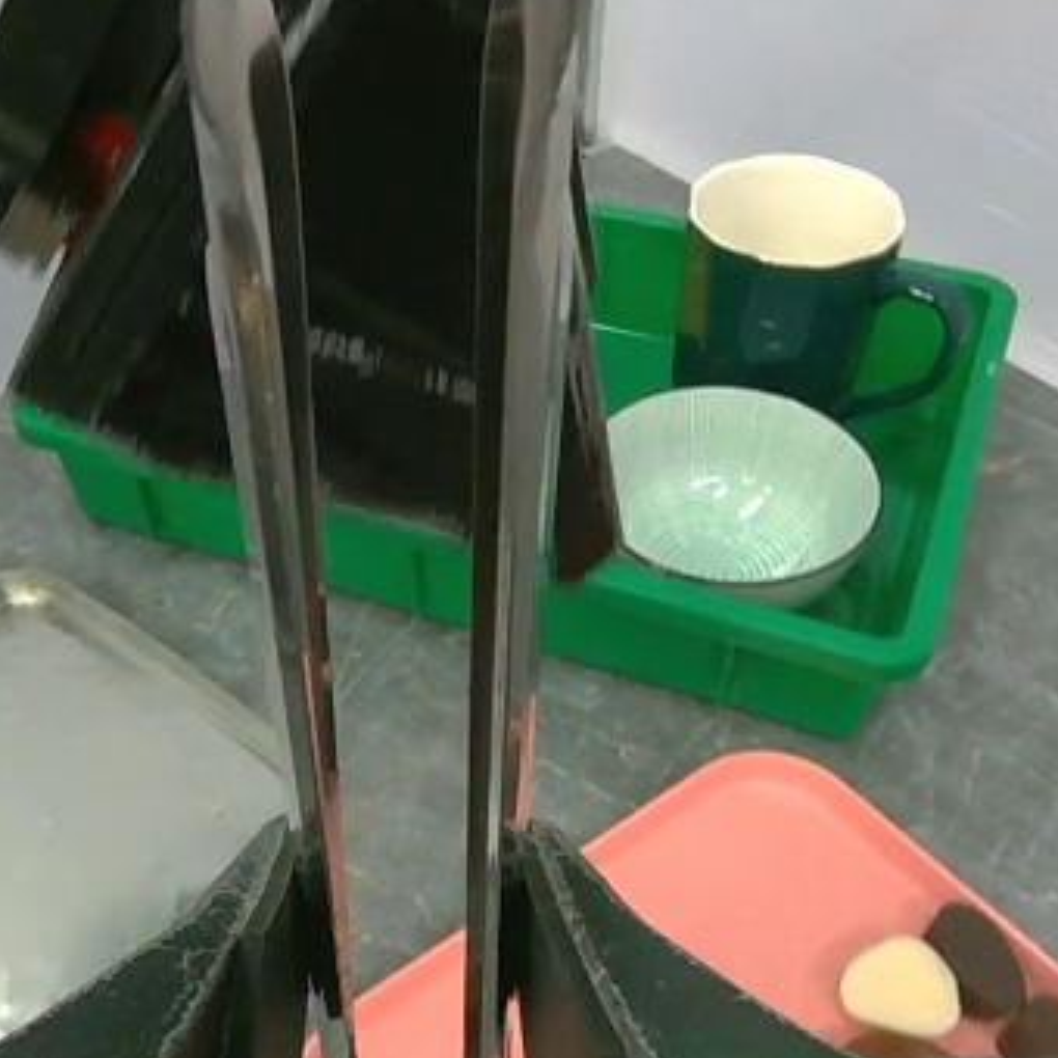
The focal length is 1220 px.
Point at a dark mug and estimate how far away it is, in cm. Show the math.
Pixel: (841, 228)
Edges: (686, 271), (967, 303)
Size in the image = √((967 - 686)² + (303 - 271)²) = 283 px
Real size ≈ 10.6 cm
Depth = focal length × real size / size in the image = 1220 × 10.6 / 283 = 45.7 cm
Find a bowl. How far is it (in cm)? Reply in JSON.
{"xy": [742, 493], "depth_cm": 48.5}
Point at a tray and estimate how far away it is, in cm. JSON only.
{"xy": [813, 667], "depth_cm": 40.4}
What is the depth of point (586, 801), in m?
0.436
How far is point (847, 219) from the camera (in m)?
0.484
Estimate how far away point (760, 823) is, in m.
0.423
